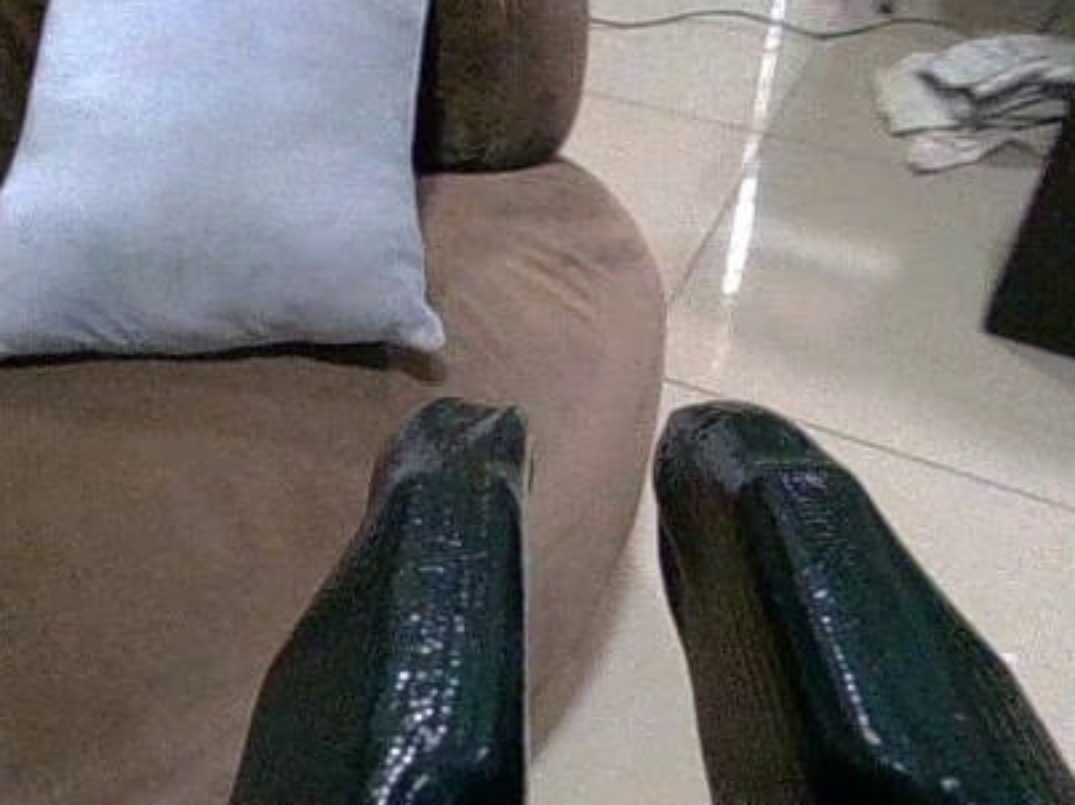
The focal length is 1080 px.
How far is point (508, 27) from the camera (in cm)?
76.1
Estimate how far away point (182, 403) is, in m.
0.614
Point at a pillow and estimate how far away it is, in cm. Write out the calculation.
Pixel: (206, 193)
Edges: (41, 43), (420, 57)
Size in the image = sqrt((420 - 41)**2 + (57 - 43)**2) = 379 px
Actual size ~ 22.2 cm
Distance from the camera = focal length * actual size / size in the image = 1080 * 22.2 / 379 = 63.3 cm
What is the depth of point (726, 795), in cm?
8.6
